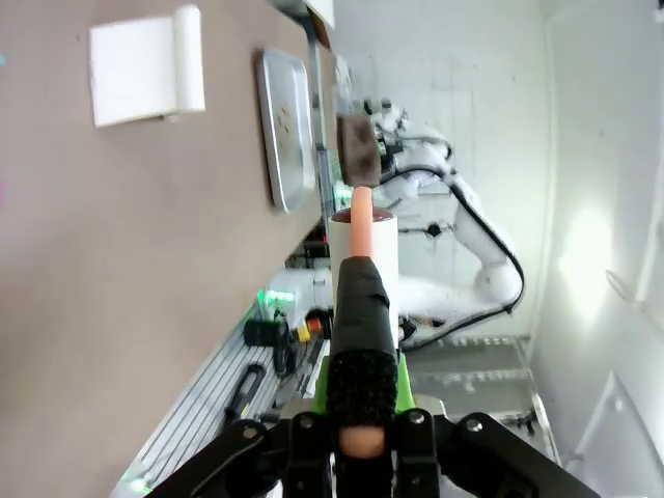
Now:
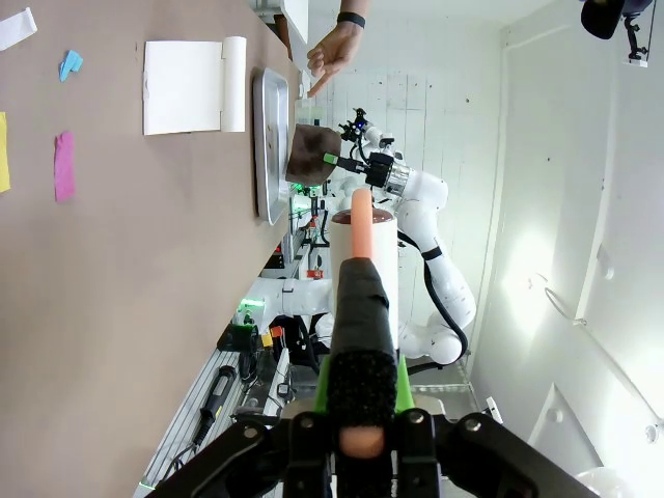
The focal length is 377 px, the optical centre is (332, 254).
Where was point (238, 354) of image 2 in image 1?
[271, 348]
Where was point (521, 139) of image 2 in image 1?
[571, 113]
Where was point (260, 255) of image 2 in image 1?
[281, 246]
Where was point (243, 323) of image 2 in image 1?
[273, 317]
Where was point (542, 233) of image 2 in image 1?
[598, 211]
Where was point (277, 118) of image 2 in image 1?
[295, 102]
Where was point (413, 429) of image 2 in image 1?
on the gripper
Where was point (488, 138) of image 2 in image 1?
[537, 114]
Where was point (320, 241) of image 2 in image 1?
hidden
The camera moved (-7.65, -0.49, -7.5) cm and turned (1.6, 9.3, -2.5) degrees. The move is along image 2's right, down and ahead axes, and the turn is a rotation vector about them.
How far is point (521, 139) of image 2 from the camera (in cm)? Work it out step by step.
In image 1: (571, 113)
Lens distortion: too large to triangulate
Depth by eye: about 316.3 cm
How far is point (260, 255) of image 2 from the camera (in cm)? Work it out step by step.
In image 1: (281, 246)
Lens distortion: small
Corrected for the turn = (281, 246) rotated by (-1.6, -9.3, 2.5) degrees = (217, 253)
Disparity in x = 217 - 260 = -43 px
Pixels from centre = 217 - 332 = -115 px
Depth = (focal length * move right - pixels from centre * move ahead) / disparity = (377 * (-7.65) - (-115) * (-7.5)) / (-43) = (-2884.05 - 862.5) / (-43) = -3746.55 / (-43) = 87.1 cm
